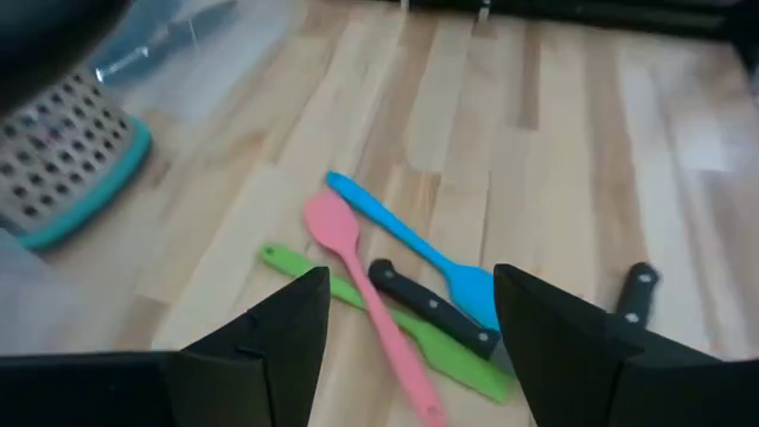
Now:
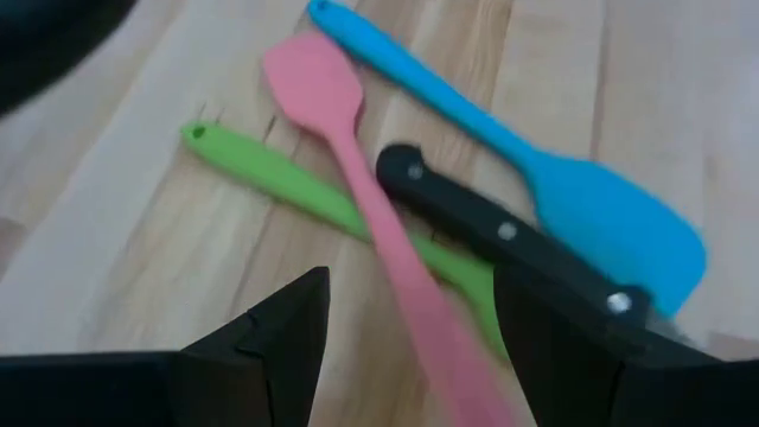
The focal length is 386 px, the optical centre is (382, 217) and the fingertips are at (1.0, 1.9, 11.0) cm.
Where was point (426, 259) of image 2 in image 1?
[395, 319]
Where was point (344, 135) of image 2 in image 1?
[350, 253]
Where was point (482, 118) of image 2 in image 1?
[423, 244]
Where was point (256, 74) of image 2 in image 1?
[299, 217]
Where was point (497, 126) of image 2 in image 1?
[431, 249]
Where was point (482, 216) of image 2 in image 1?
[420, 296]
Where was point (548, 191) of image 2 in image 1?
[457, 283]
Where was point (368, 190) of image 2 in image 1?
[363, 282]
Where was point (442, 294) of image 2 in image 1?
[404, 337]
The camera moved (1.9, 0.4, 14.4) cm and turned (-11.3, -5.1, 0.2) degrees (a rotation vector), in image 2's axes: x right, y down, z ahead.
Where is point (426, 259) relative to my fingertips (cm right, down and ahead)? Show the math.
Same point in image 1: (395, 319)
Lens distortion: small, but there's too little parallax to triangulate reliably
Depth by eye ≈ 13.8 cm
Right of the camera = (x - centre x) · depth / focal length = (426 - 382) · 13.8 / 386 = 1.6 cm
Down from the camera = (y - centre y) · depth / focal length = (259 - 217) · 13.8 / 386 = 1.5 cm
Offset = (right, down, depth) - fingertips = (1.6, 1.5, 13.8) - (1.0, 1.9, 11.0) = (0.6, -0.4, 2.8) cm
Would the fingertips close on that exact spot? no
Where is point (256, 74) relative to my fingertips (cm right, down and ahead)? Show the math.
Same point in image 1: (299, 217)
Lens distortion: small
With the camera's turn undone = (299, 217) rotated by (11.3, 5.1, -0.2) degrees = (333, 141)
Disparity in x = 333 - 256 = 77 px
Pixels from centre = 333 - 382 = -49 px
Depth = (focal length · move right - pixels from centre · move ahead) / disparity = (386 · 1.9 - (-49) · 14.4) / 77 = (733.4 - (-705.6)) / 77 = 1439 / 77 = 18.7 cm
Right of the camera = (x - centre x) · depth / focal length = (256 - 382) · 18.7 / 386 = -6.1 cm
Down from the camera = (y - centre y) · depth / focal length = (74 - 217) · 18.7 / 386 = -6.9 cm
Offset = (right, down, depth) - fingertips = (-6.1, -6.9, 18.7) - (1.0, 1.9, 11.0) = (-7.1, -8.8, 7.7) cm
Would the fingertips close on that exact spot? no
